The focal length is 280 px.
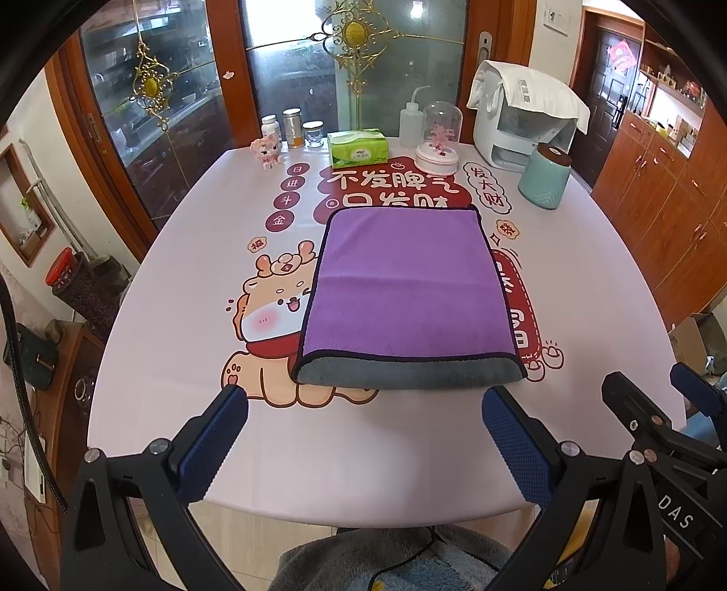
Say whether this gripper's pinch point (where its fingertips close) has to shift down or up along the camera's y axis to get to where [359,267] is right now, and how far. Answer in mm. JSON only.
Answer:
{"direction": "up", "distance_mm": 96}

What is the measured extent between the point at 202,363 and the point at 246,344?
0.073 metres

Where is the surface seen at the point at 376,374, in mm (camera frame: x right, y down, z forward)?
(18, 77, 319)

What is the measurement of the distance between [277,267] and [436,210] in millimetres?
309

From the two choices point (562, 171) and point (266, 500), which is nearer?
point (266, 500)

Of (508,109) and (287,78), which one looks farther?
(287,78)

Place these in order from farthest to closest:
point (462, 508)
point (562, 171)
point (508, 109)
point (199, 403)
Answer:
point (508, 109) → point (562, 171) → point (199, 403) → point (462, 508)

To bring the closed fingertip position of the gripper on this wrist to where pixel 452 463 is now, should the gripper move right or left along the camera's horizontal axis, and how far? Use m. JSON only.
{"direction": "right", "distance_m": 0.104}

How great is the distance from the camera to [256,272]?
16.75 inches

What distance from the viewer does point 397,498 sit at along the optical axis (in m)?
0.252

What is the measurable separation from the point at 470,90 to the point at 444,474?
886mm

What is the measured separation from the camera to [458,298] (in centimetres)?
38.6

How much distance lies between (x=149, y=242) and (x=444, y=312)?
141.7cm

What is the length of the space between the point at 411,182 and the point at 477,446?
52.4 cm

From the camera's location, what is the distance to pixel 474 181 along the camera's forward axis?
574 mm

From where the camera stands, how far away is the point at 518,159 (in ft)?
1.951

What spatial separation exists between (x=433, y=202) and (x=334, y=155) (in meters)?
0.249

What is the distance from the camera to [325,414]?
1.008 feet

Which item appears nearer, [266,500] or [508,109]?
[266,500]

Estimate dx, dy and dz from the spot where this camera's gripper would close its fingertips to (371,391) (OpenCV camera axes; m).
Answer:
(0.012, 0.064, 0.192)

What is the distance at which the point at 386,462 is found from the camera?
10.85 inches

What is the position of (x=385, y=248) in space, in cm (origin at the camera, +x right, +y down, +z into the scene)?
(4.0, -9.5, 44.0)

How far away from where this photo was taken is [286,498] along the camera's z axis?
251 millimetres

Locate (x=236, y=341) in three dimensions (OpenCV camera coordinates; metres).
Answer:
(-0.174, 0.046, 0.360)

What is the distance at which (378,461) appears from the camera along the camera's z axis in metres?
0.276

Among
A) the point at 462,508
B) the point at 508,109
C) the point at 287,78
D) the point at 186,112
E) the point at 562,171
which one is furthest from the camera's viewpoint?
the point at 186,112

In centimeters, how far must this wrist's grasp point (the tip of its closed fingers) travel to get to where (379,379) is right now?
19.4
